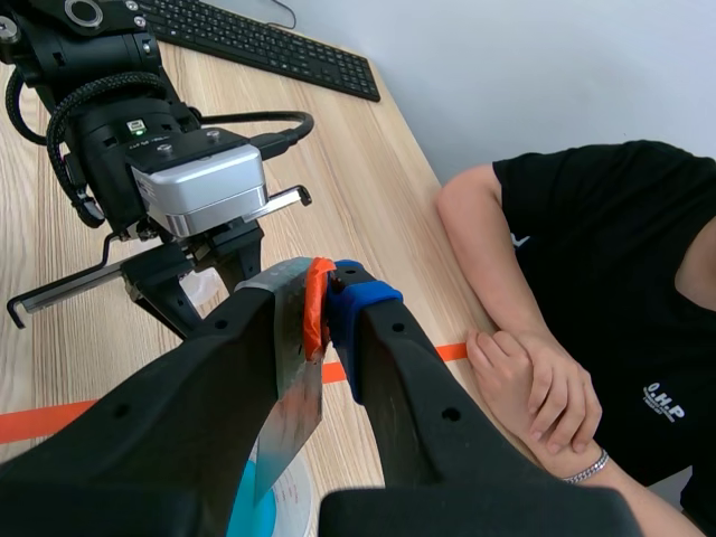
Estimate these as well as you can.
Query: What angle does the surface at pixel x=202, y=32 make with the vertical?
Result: About 85°
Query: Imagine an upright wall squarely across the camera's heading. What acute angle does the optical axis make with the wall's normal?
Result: About 44°
